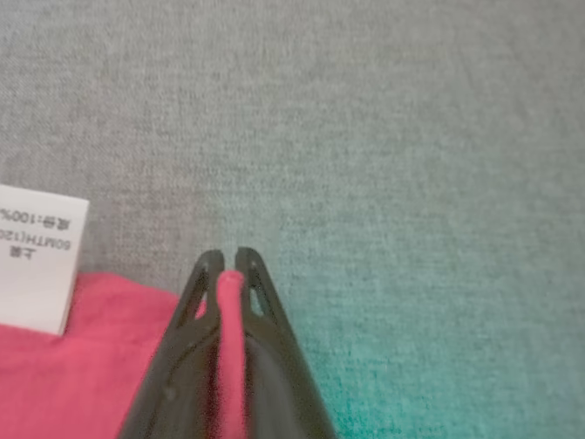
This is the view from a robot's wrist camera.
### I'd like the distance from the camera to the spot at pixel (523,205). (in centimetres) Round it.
I'd say 13 centimetres.

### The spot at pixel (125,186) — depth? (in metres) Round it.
Looks like 0.12 metres.

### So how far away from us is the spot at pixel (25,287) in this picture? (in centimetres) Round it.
The depth is 9 centimetres.

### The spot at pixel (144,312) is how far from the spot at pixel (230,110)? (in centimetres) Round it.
About 7 centimetres apart.

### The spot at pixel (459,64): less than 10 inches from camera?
Yep.

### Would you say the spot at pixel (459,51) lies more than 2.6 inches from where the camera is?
Yep.

